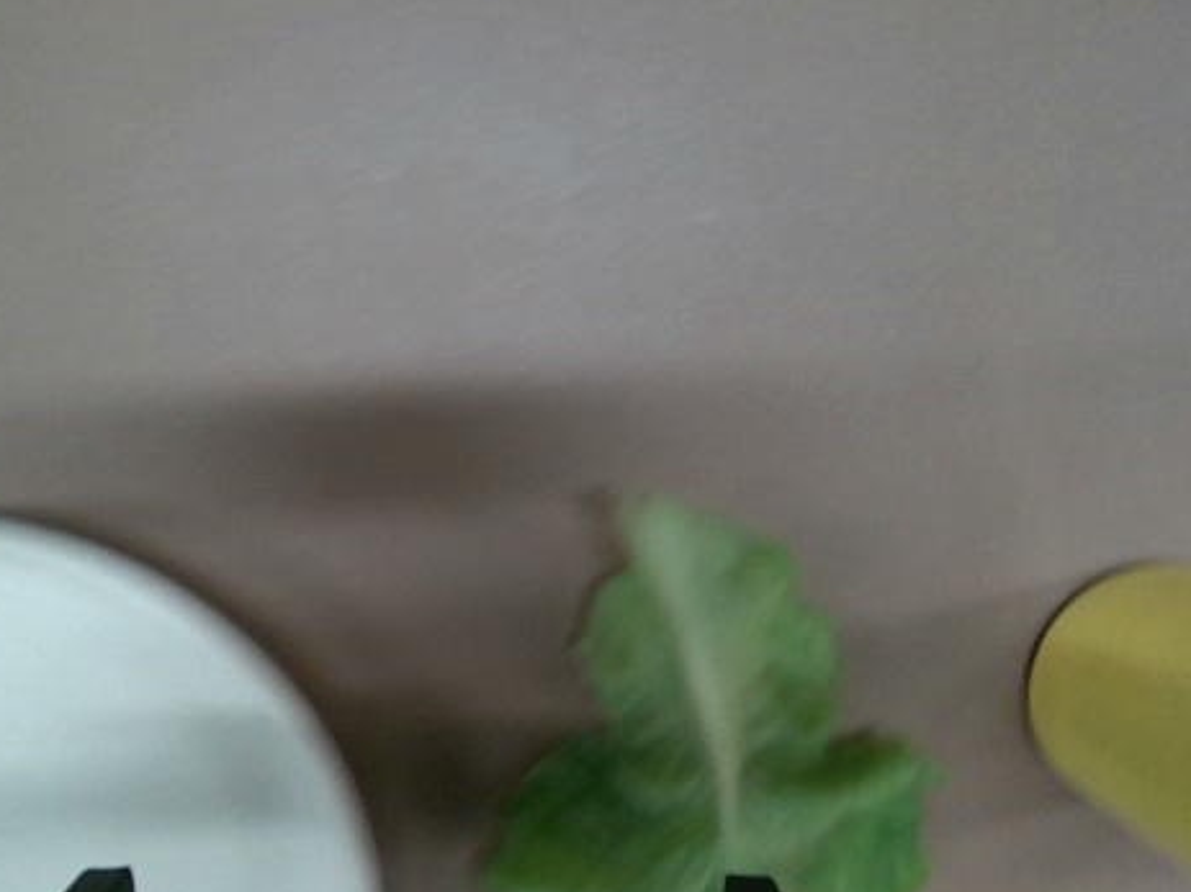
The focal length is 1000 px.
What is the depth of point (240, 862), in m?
0.25
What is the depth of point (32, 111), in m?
0.22
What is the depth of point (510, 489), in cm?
24.0
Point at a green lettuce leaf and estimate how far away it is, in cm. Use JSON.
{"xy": [713, 772], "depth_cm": 23.9}
